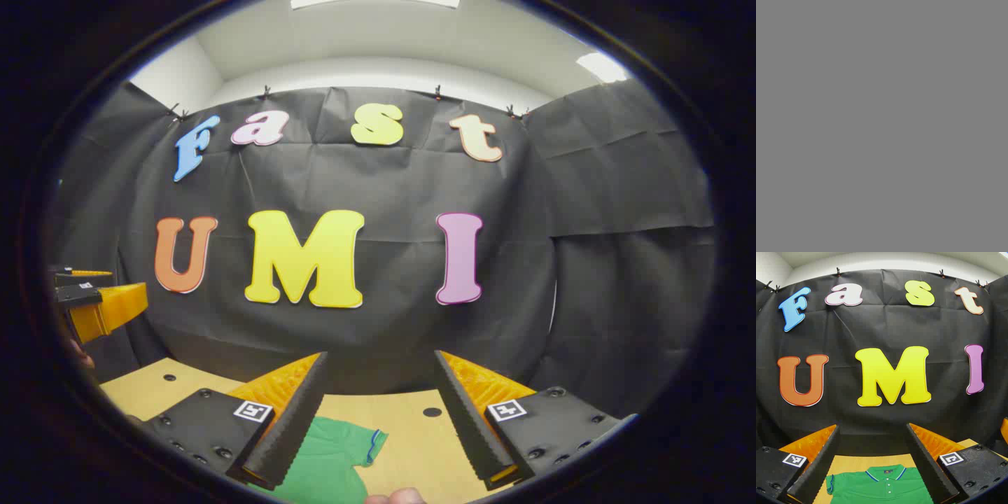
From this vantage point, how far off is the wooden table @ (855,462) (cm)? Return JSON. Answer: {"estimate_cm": 53.5}
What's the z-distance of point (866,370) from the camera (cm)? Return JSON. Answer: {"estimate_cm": 60.3}
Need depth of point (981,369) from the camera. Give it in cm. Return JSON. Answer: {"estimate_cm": 59.6}
